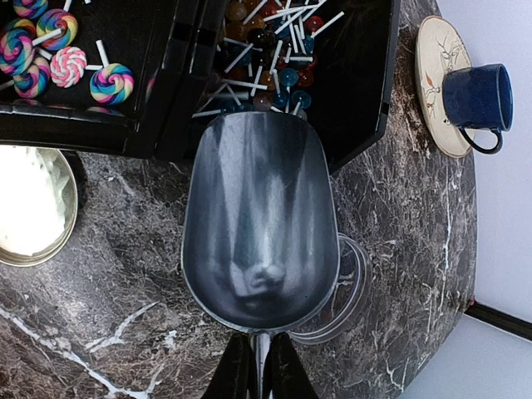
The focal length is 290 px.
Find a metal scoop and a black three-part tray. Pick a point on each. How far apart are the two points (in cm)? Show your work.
Metal scoop: at (261, 262), depth ≈ 9.7 cm
Black three-part tray: at (165, 39), depth ≈ 9.4 cm
Gap across the image ≈ 9.2 cm
Depth gap = 9.7 − 9.4 = 0.3 cm
Straight-line distance = √(gap across the image² + depth gap²) = √(9.2² + 0.3²) = 9.2 cm
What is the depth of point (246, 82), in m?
0.17
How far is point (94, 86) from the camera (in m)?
0.14
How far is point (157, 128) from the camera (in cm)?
12.4
